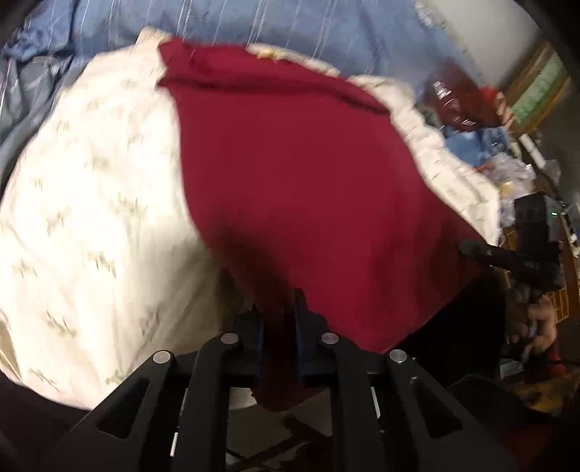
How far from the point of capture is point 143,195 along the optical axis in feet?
0.452

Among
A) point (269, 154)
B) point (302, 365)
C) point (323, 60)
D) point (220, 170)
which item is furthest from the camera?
point (323, 60)

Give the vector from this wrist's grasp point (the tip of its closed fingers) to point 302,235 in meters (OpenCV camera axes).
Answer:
(0.017, -0.037, 0.029)

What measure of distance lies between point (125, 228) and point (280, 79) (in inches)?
10.14

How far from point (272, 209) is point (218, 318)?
0.083m

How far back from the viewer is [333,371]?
0.207 ft

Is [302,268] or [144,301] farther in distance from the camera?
[302,268]

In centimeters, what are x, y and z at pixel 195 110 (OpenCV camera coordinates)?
(-8.2, -12.3, 17.9)

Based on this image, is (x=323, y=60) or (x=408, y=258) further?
(x=323, y=60)

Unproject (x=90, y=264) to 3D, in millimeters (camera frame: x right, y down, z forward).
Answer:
(-120, 17, 103)

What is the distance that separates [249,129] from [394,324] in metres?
0.216

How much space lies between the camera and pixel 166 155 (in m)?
0.154

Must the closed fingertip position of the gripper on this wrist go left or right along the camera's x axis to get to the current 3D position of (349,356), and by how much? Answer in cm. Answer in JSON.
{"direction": "right", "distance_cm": 2.4}

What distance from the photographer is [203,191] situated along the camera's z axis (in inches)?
5.86

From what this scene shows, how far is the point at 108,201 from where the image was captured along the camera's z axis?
0.123 meters

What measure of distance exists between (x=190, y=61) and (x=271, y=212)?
0.221m

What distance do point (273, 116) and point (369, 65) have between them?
46.0 cm

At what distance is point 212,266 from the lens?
0.141 metres

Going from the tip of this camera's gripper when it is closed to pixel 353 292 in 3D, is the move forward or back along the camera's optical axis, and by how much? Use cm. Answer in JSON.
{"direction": "forward", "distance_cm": 3.1}

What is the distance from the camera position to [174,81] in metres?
0.183

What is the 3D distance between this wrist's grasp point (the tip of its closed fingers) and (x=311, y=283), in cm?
2.9

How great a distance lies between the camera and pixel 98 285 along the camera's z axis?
4.03 inches

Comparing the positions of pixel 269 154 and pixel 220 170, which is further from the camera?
pixel 269 154

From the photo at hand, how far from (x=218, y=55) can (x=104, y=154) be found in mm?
214

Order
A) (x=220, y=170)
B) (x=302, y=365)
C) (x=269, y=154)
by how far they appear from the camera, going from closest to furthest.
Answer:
1. (x=302, y=365)
2. (x=220, y=170)
3. (x=269, y=154)

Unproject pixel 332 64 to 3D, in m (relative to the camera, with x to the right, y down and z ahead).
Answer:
(0.127, -0.420, 0.410)

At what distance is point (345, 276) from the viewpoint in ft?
0.534
